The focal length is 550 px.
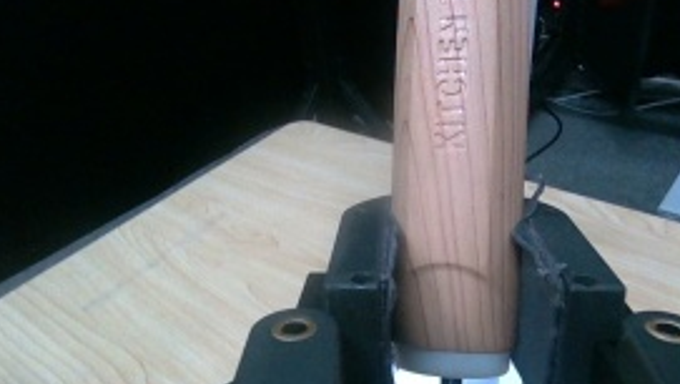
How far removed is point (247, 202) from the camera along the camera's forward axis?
55.8 centimetres

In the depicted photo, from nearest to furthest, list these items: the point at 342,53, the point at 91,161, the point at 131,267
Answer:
the point at 131,267 < the point at 91,161 < the point at 342,53

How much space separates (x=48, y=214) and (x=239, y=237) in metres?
0.989

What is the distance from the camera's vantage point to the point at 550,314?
7.3cm

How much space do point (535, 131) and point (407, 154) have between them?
1.757 metres

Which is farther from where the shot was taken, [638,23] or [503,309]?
[638,23]

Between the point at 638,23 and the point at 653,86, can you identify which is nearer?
the point at 638,23

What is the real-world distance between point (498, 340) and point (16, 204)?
137.1cm

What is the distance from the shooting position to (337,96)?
5.258ft

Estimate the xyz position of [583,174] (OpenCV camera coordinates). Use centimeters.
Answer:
(69.2, -5.1, 148.9)

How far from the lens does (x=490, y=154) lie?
0.089 meters

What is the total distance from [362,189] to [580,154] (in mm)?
1245

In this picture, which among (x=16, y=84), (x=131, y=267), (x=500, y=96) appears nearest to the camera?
(x=500, y=96)

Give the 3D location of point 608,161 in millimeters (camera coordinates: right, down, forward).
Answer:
(781, -89, 1519)

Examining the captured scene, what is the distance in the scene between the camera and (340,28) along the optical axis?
1.518 m

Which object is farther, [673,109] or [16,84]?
[673,109]

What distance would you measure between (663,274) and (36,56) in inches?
48.42

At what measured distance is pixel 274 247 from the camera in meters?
0.489

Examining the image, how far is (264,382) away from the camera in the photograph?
6.1 centimetres

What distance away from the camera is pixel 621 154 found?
1.543 m

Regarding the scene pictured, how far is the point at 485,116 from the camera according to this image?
88 millimetres

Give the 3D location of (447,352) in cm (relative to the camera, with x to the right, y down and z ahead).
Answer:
(1.8, 2.7, 8.9)

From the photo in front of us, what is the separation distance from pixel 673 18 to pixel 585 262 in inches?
78.67
